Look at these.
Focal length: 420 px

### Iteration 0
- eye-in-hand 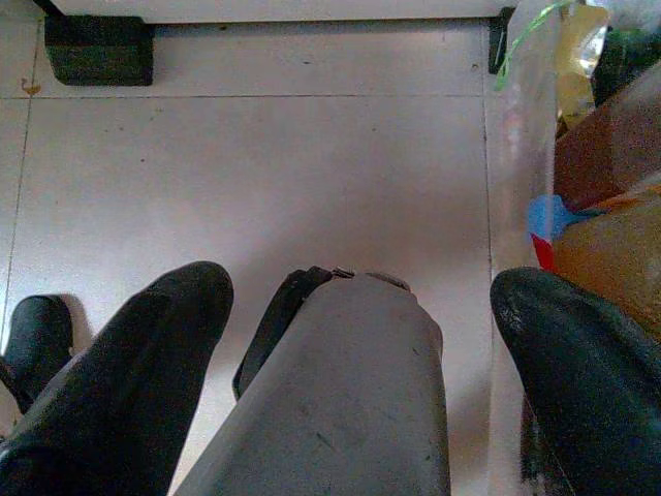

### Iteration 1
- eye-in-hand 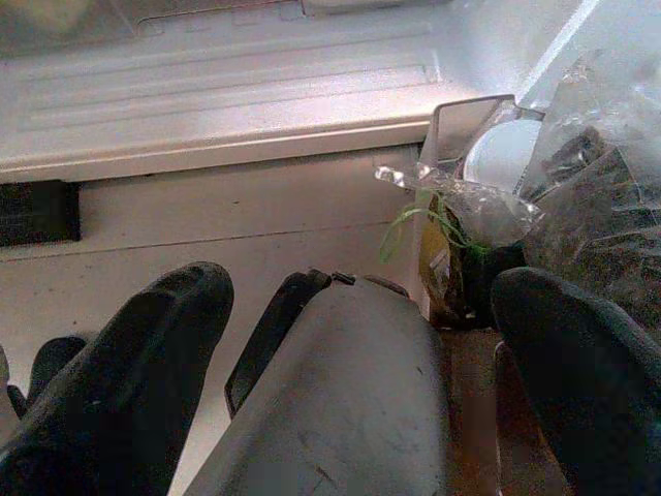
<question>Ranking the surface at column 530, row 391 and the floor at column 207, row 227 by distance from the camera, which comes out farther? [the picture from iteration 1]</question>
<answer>floor at column 207, row 227</answer>
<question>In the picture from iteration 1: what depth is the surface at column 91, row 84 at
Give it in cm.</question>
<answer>42.4</answer>
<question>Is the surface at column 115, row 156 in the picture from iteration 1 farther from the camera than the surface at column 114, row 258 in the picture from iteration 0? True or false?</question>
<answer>False.</answer>
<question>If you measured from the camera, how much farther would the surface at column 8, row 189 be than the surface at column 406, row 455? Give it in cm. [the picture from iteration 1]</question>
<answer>39.7</answer>
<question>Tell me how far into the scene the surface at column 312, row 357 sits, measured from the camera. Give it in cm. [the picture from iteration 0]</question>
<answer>11.6</answer>
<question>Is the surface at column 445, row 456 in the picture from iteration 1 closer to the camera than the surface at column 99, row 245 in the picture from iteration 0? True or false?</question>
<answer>True.</answer>
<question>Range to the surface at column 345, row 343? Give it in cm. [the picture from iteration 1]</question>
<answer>12.9</answer>
